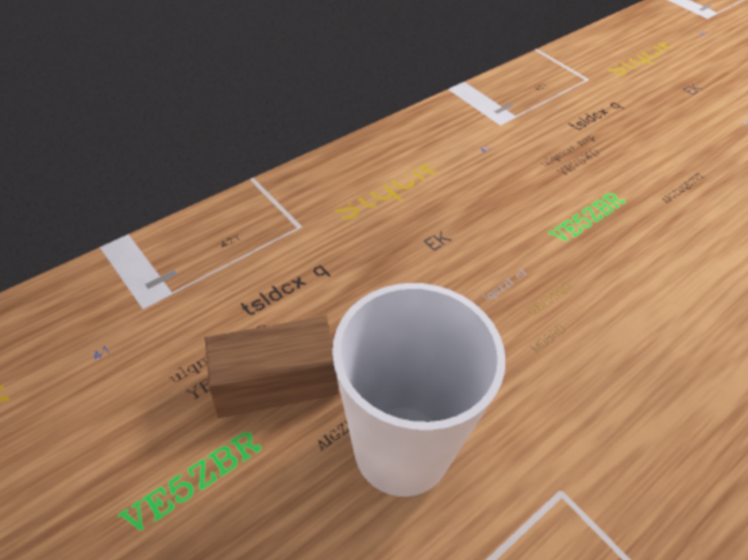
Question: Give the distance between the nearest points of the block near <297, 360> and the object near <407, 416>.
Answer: Roughly 1.7 cm

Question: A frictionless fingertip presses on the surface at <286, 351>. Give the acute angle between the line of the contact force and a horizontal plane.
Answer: Roughly 90 degrees

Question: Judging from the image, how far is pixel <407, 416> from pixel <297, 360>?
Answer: Roughly 6.4 cm

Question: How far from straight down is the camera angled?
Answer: Roughly 40 degrees

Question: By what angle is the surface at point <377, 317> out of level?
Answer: Roughly 83 degrees

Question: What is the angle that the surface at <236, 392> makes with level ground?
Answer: Roughly 90 degrees

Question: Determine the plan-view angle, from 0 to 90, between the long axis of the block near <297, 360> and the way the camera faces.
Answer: Roughly 73 degrees

